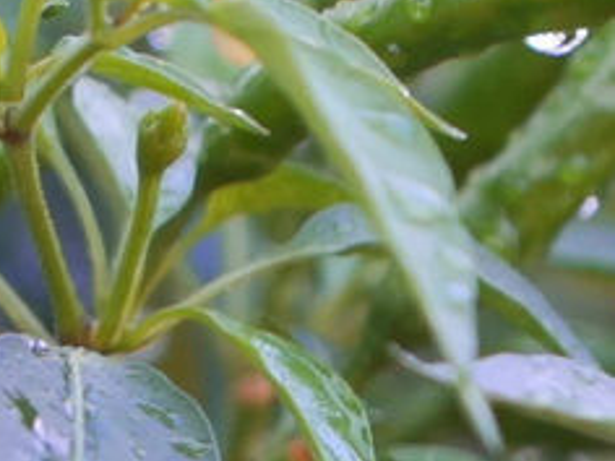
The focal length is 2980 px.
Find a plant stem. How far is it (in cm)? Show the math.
Position in the image: (48, 243)
Opposite edges: (16, 144), (76, 345)
Apparent size = sqrt((76 - 16)**2 + (345 - 144)**2) = 210 px
Real size ~ 1.8 cm
Distance = focal length * real size / apparent size = 2980 * 1.8 / 210 = 25.5 cm
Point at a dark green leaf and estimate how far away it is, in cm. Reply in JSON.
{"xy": [314, 410], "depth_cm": 23.9}
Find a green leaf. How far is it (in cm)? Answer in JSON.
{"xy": [373, 162], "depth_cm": 20.8}
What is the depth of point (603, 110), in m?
0.280
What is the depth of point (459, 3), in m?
0.248
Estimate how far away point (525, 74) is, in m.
0.304
